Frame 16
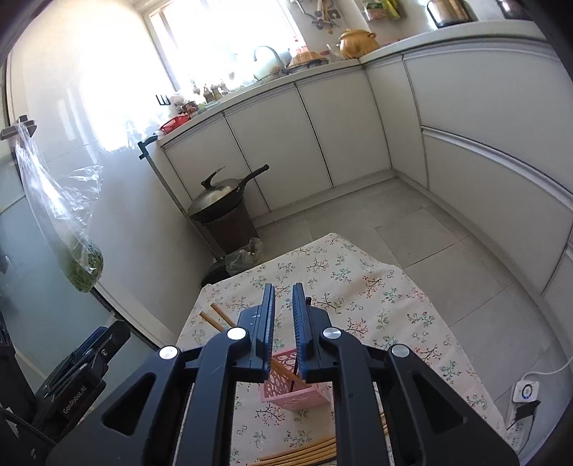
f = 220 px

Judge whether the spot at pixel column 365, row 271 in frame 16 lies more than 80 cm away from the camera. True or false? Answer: false
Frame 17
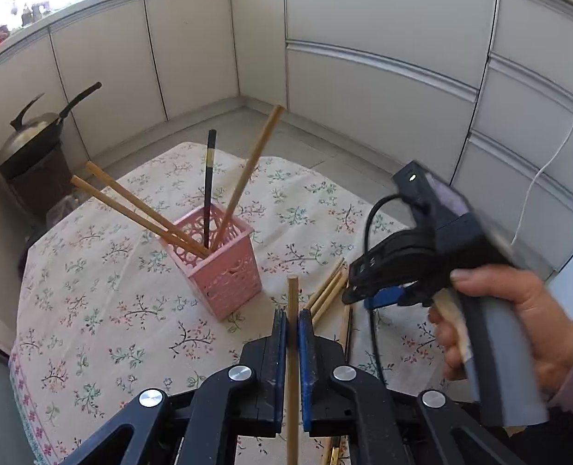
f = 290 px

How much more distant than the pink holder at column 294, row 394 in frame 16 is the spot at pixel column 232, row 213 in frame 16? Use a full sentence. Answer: Seen from the camera, the spot at pixel column 232, row 213 in frame 16 lies further off than the pink holder at column 294, row 394 in frame 16 by about 78.9 cm.
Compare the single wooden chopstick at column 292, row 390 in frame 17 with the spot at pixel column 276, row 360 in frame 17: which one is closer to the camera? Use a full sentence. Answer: Weighing the single wooden chopstick at column 292, row 390 in frame 17 against the spot at pixel column 276, row 360 in frame 17 for camera distance, the nearer is the spot at pixel column 276, row 360 in frame 17.
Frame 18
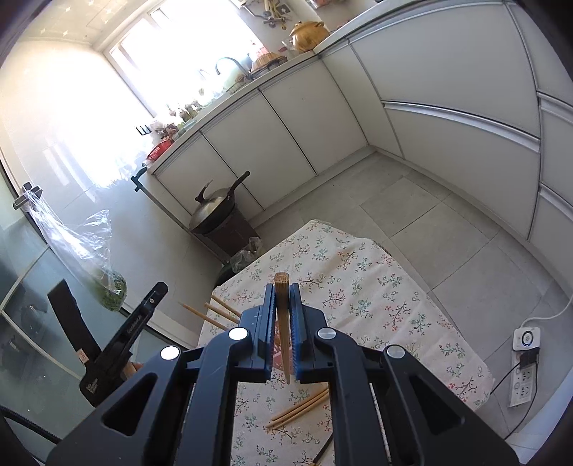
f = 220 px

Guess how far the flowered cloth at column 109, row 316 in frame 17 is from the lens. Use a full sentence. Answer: The flowered cloth at column 109, row 316 in frame 17 has a depth from the camera of 31.0 cm.
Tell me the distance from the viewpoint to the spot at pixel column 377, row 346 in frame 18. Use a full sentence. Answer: From where the picture was taken, the spot at pixel column 377, row 346 in frame 18 is about 33.0 cm away.
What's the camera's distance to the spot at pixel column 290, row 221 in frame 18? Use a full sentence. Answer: The range from the camera to the spot at pixel column 290, row 221 in frame 18 is 131.9 cm.
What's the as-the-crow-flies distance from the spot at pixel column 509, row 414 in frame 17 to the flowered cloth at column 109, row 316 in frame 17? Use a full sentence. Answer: The spot at pixel column 509, row 414 in frame 17 and the flowered cloth at column 109, row 316 in frame 17 sit about 41.4 cm from each other.
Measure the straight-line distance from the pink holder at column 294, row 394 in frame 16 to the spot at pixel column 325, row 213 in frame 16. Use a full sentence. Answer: Taking depth into account, the pink holder at column 294, row 394 in frame 16 and the spot at pixel column 325, row 213 in frame 16 are 109.0 cm apart.
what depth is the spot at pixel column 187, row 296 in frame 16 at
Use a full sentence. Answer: From the look of it, the spot at pixel column 187, row 296 in frame 16 is 88.5 cm from the camera.
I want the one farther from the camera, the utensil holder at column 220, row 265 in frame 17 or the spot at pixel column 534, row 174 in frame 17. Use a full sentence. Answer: Of the utensil holder at column 220, row 265 in frame 17 and the spot at pixel column 534, row 174 in frame 17, the more distant from the viewpoint is the spot at pixel column 534, row 174 in frame 17.
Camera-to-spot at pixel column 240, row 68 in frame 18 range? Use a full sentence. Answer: The depth of the spot at pixel column 240, row 68 in frame 18 is 118.8 cm.
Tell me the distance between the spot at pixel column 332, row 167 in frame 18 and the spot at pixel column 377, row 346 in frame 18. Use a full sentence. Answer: The spot at pixel column 332, row 167 in frame 18 and the spot at pixel column 377, row 346 in frame 18 sit about 118.7 cm from each other.
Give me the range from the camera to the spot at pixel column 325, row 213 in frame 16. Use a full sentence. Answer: The depth of the spot at pixel column 325, row 213 in frame 16 is 123.9 cm.
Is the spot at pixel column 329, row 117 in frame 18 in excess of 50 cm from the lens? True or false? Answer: true
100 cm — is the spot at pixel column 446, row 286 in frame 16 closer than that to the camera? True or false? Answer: true
